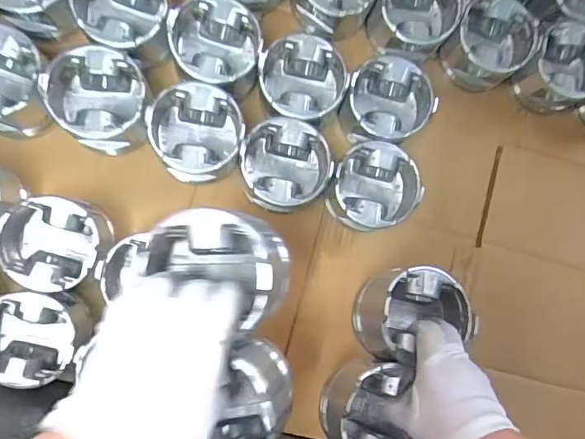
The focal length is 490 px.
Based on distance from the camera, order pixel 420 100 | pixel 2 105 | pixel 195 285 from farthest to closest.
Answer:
pixel 420 100 → pixel 2 105 → pixel 195 285

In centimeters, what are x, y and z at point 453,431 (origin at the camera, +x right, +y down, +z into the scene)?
(13.2, 17.4, 38.7)

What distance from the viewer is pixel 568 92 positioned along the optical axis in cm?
63.7

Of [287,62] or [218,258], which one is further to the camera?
[287,62]

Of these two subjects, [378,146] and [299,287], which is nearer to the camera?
[378,146]

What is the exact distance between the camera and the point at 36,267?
0.532 metres

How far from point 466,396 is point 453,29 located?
0.441 meters

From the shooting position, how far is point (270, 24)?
0.660m

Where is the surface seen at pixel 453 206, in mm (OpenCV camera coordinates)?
(227, -18, 677)

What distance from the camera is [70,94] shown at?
0.578 m

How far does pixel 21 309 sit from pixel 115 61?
0.281m

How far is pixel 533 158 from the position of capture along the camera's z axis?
0.874 meters

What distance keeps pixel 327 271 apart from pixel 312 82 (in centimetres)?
24.1

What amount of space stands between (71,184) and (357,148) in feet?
1.138

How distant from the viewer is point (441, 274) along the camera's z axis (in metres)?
0.491

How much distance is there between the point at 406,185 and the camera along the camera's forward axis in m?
0.611

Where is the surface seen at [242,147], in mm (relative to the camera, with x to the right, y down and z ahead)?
(-55, -79, 543)

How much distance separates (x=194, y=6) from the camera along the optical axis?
22.61 inches

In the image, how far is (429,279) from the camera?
489mm

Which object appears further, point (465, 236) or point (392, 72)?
point (465, 236)

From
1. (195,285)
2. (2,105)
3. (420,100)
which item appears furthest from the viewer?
(420,100)

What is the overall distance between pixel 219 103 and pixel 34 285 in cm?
27.5

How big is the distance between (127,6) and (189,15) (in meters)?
0.077
